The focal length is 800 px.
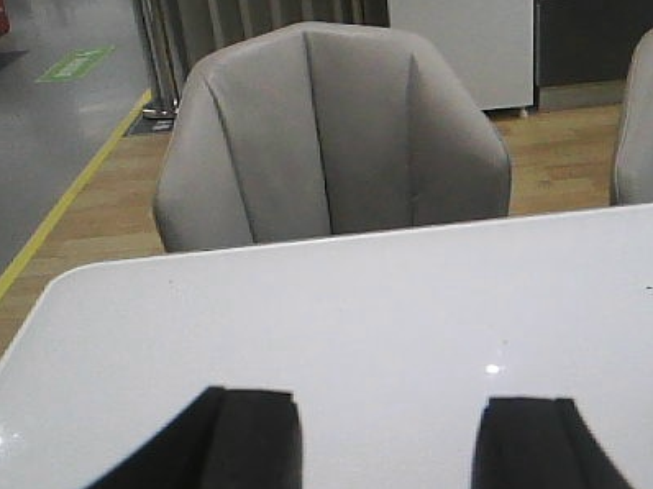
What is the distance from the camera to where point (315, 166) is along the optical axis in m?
1.195

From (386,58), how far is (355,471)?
2.335 feet

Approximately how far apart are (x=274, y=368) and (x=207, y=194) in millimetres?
441

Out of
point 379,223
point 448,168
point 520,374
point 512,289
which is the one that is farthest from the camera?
point 379,223

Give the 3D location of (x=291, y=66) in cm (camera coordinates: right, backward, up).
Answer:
(-5.0, -116.9, 25.5)

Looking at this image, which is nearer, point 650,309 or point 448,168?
point 650,309

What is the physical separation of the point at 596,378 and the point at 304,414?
0.792ft

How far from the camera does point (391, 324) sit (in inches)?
29.77

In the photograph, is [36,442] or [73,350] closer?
[36,442]

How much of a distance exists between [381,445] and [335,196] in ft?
2.092

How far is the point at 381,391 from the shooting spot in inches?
26.36

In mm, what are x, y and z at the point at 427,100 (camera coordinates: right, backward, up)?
(142, -1126, 202)

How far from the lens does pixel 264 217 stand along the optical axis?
1173 millimetres

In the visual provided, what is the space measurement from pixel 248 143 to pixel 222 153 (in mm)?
42

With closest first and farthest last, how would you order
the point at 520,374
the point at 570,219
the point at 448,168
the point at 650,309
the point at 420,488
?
the point at 420,488
the point at 520,374
the point at 650,309
the point at 570,219
the point at 448,168

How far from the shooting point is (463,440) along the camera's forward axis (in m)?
0.603

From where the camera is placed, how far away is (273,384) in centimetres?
70.0

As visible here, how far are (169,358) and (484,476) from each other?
26.73 inches

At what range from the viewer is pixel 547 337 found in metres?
0.704

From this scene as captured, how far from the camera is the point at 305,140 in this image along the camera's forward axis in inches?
46.65

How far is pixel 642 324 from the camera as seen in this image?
701 millimetres

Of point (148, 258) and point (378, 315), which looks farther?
point (148, 258)

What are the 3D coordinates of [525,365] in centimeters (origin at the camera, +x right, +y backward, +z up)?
(17.0, -67.3, -10.3)
